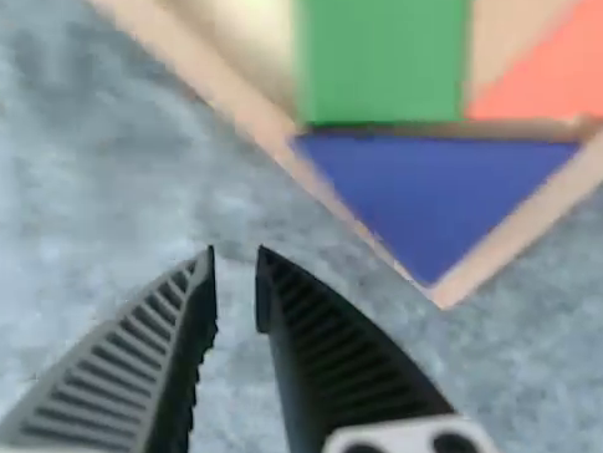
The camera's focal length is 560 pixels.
Estimate the distance from the camera to point 193,128.
0.128 m.
How far into the scene is the blue triangle at 437,188, counting from the camera?
0.128 m.
What depth does the camera see the tan triangle at 536,3 at?
0.114 m.
I want the one farther from the camera, point 527,431 or the orange triangle at 575,64.
Point 527,431.
How far away does the green square at 381,32 sit from the point where this was shot?
0.113 m.
